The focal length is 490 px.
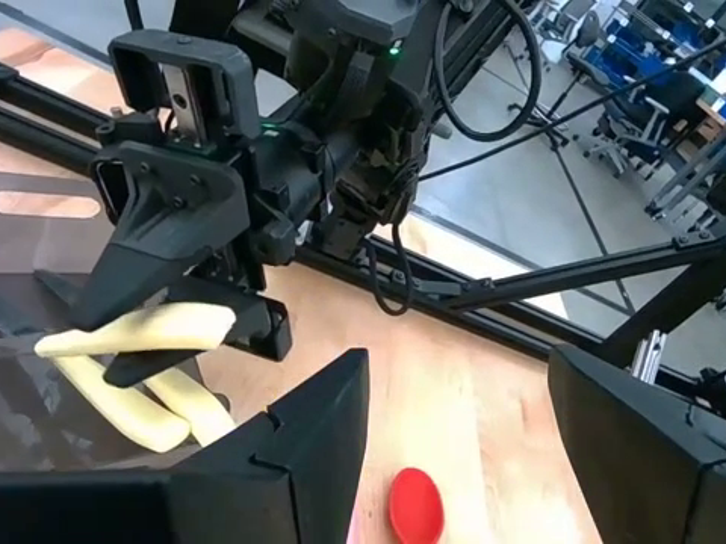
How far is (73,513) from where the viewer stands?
3.8 centimetres

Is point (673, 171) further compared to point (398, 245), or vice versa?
point (673, 171)

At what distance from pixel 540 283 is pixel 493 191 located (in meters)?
2.705

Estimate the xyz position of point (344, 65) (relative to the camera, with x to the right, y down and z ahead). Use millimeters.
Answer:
(-10, -112, 268)

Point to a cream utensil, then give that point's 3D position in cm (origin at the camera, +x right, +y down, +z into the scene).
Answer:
(150, 328), at (-8.6, 2.3, 20.7)

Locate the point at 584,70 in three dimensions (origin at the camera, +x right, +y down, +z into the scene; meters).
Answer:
(2.088, -1.905, 4.436)

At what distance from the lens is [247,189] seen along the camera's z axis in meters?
0.238

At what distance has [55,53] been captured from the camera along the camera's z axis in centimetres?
54.5

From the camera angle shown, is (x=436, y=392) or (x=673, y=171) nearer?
(x=436, y=392)

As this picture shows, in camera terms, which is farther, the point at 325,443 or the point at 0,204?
the point at 0,204

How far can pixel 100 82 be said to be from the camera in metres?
0.545

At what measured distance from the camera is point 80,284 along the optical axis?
14.29 inches

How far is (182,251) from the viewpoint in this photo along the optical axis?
0.645 feet

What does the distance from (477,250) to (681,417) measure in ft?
2.024

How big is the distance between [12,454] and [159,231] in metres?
0.179

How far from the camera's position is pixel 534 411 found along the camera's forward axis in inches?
19.39

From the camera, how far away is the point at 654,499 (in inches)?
2.52

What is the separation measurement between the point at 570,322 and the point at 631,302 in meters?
2.562
